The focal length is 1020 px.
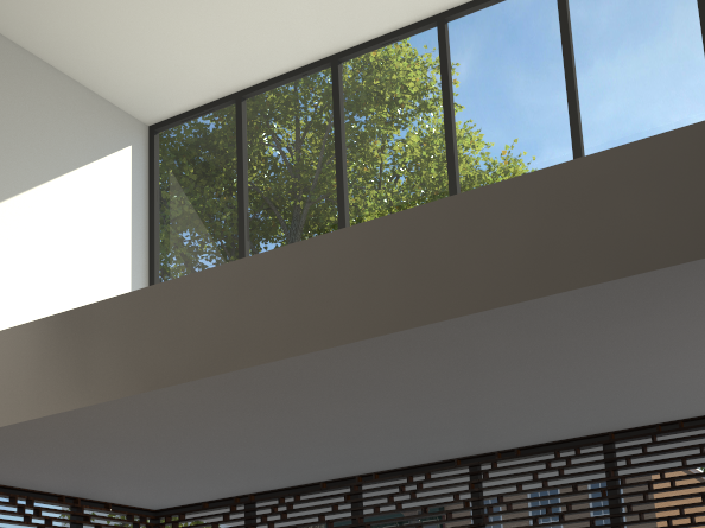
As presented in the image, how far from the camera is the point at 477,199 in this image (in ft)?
13.2

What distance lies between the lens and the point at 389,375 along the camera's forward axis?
454cm

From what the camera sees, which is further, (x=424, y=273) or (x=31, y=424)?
(x=31, y=424)

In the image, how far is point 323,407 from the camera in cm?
498

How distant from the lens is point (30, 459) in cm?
573

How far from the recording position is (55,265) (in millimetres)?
7371

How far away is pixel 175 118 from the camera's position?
8546 mm

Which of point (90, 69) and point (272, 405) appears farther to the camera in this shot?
point (90, 69)

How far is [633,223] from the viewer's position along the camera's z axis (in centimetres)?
363

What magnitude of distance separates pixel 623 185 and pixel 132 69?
5.10 meters

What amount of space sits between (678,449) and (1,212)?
4.59 metres

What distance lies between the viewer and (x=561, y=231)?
3769mm

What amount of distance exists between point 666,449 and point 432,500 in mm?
1534

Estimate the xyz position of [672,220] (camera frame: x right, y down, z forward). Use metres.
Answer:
(1.11, -0.15, 3.55)

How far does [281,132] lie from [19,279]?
2170mm

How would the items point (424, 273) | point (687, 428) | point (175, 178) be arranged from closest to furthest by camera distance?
point (424, 273), point (687, 428), point (175, 178)

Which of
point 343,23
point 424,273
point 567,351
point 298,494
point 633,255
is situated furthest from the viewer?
point 343,23

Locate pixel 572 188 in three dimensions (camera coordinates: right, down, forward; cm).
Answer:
(81, -27, 380)

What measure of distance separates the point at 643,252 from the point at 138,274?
5.23m

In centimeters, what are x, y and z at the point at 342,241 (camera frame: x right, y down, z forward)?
(-4, -8, 430)

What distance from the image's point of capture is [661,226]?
3.57 m

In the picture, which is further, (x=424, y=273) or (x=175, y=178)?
(x=175, y=178)

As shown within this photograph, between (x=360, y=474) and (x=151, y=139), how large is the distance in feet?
11.6
